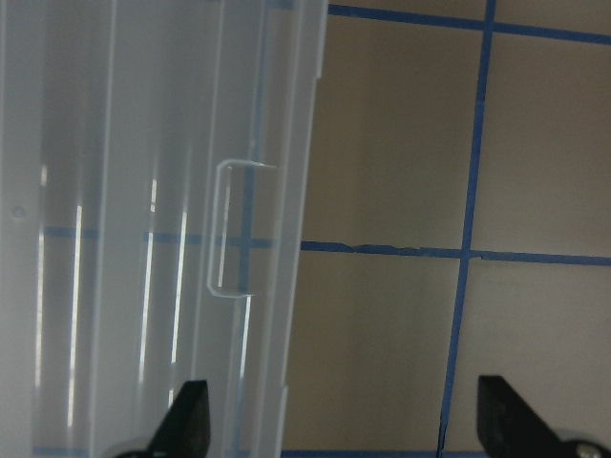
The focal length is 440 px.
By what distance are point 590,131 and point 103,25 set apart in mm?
517

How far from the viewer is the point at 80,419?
0.48 metres

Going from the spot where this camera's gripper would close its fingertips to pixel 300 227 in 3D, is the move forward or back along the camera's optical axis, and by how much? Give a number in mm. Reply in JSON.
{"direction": "forward", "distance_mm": 310}

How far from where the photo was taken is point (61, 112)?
433 millimetres

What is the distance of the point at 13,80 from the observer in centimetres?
42.2

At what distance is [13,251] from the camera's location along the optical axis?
1.455 feet

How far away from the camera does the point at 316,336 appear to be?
0.49m

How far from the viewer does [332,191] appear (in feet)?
1.54

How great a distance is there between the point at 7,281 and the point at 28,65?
8.46 inches

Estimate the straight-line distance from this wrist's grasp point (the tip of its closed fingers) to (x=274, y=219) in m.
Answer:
0.32

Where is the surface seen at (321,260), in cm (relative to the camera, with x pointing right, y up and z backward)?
(1.5, -3.3, -47.8)

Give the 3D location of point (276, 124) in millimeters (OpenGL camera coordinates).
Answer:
(-32, 107, -453)

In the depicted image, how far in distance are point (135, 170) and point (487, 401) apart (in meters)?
0.40

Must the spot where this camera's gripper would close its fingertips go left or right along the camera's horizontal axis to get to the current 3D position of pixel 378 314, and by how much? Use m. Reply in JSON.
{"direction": "right", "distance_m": 0.067}

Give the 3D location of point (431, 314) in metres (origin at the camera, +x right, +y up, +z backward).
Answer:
(0.139, -0.096, -0.497)

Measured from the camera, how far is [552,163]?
1.593ft

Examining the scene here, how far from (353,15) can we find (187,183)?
23.8 cm

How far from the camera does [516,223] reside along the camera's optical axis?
0.49 m

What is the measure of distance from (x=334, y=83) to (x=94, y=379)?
1.313 feet

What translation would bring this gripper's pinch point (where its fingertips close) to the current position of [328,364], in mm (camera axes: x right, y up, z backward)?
(12, -94, -335)

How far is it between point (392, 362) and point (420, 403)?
0.202 ft

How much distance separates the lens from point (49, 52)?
425 mm
